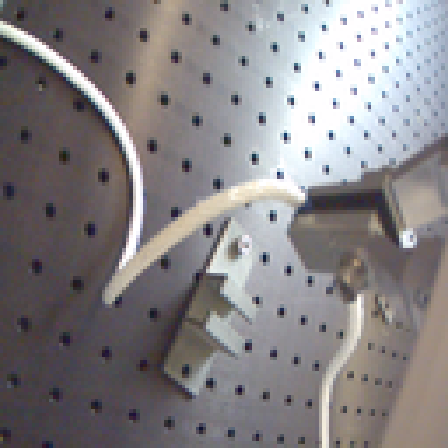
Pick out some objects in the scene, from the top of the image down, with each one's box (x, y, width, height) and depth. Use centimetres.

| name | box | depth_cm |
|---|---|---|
| white cable | [0, 21, 144, 249] | 19.0 |
| gray metal bracket | [164, 220, 92, 176] | 21.0 |

